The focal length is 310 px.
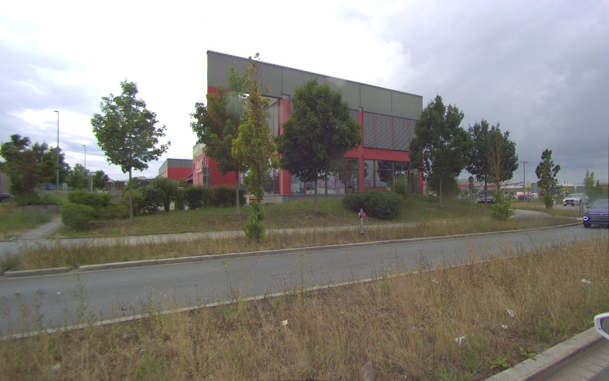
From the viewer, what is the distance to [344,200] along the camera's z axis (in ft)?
72.6

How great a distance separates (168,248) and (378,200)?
14230mm

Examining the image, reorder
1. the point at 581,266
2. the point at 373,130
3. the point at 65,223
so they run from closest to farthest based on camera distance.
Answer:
the point at 581,266
the point at 65,223
the point at 373,130

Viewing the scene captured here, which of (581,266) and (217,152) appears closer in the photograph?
(581,266)

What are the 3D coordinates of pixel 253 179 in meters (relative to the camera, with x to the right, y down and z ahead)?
(-1.76, -0.41, 10.32)

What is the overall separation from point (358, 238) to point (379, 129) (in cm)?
2270

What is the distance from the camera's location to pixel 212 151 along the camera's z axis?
51.0 feet

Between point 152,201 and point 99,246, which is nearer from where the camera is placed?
point 99,246

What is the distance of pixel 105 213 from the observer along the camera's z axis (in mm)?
16009

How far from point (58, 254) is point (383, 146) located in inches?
1134

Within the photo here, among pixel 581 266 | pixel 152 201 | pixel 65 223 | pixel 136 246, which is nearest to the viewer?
pixel 581 266

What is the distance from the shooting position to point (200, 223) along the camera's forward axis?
15.1 metres

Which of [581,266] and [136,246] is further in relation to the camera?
[136,246]

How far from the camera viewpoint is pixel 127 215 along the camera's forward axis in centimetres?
1475

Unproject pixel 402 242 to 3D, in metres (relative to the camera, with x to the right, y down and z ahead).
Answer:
(3.41, 1.70, 11.07)

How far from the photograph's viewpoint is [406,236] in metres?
12.2

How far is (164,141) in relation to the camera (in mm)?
15363

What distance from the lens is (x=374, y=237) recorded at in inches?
471

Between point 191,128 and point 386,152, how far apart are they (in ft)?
70.0

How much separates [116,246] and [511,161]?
3179 cm

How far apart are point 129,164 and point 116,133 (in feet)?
5.66

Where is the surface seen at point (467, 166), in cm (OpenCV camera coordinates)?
(1547, -247, 3004)

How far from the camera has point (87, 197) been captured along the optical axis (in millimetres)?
13897
